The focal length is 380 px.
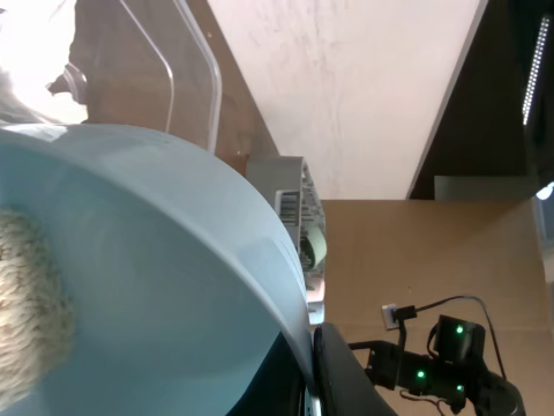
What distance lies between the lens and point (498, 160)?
0.96m

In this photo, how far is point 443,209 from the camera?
1.17 m

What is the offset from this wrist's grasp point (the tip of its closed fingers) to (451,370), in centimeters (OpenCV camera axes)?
(25.7, 21.2, 44.7)

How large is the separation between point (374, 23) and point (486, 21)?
0.588 feet

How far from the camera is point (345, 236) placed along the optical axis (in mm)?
1232

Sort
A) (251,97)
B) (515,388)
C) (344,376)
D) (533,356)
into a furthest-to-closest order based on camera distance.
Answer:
(533,356) > (251,97) > (515,388) > (344,376)

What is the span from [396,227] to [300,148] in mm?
481

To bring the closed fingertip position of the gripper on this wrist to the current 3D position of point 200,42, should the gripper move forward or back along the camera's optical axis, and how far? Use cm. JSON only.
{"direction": "forward", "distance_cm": 39.1}

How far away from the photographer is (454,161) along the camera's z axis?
0.97 meters

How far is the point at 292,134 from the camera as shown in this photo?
855 millimetres

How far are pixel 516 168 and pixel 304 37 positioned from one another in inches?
31.42

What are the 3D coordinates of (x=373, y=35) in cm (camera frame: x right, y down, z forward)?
(14.3, -25.5, 54.2)

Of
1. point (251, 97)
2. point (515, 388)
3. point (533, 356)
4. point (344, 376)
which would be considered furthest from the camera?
point (533, 356)

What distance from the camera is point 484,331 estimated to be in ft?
1.81

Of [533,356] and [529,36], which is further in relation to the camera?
[533,356]

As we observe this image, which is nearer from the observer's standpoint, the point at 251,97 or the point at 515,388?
the point at 515,388

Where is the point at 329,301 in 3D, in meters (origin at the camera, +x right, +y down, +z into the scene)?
(0.169, 0.297, 1.187)

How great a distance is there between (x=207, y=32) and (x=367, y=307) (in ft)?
3.03

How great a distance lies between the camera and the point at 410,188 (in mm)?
1133

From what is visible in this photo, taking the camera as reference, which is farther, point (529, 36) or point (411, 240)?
point (411, 240)

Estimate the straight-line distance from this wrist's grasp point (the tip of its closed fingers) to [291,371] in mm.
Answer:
28

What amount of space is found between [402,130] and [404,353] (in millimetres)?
470

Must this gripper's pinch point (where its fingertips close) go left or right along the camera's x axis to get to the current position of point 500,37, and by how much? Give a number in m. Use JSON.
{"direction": "right", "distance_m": 0.350}

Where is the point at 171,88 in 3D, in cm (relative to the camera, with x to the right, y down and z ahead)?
(-11.3, -12.9, 41.6)

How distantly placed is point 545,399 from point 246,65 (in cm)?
115.3

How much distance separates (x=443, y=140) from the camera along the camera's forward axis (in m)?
0.87

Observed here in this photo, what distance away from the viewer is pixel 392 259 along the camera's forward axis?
1.17 meters
